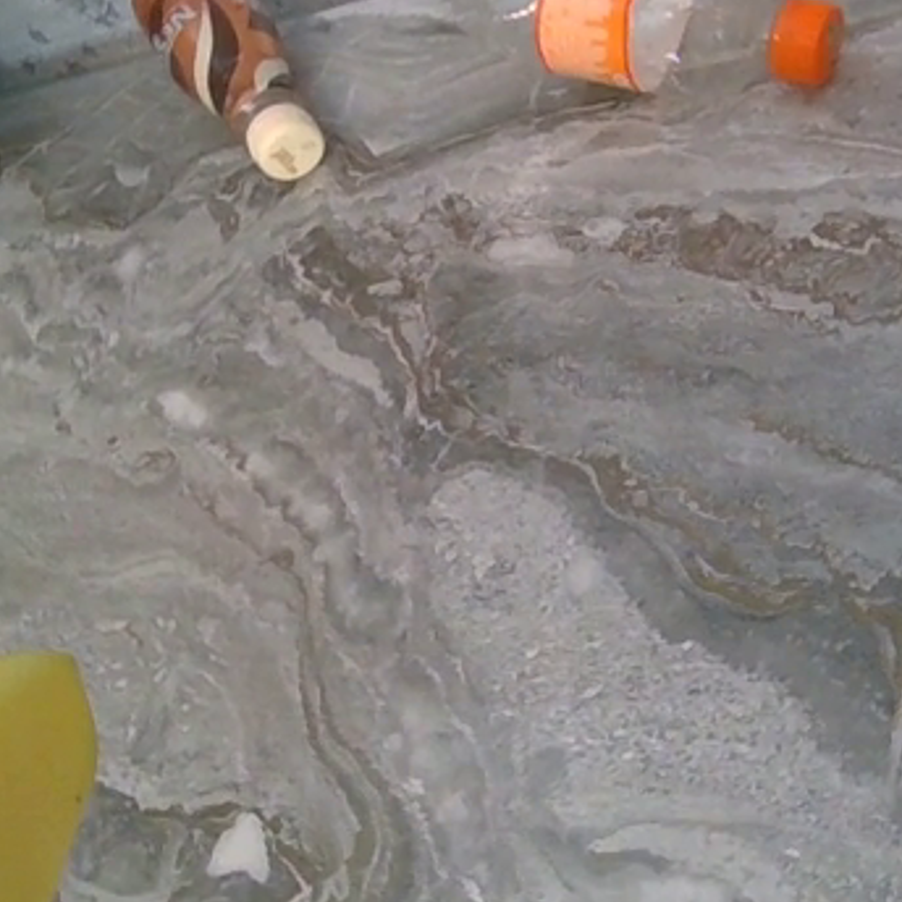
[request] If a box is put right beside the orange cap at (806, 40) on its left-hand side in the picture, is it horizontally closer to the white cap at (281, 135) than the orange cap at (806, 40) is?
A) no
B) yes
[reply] B) yes
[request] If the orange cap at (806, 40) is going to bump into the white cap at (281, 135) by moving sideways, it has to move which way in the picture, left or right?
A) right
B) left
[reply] B) left
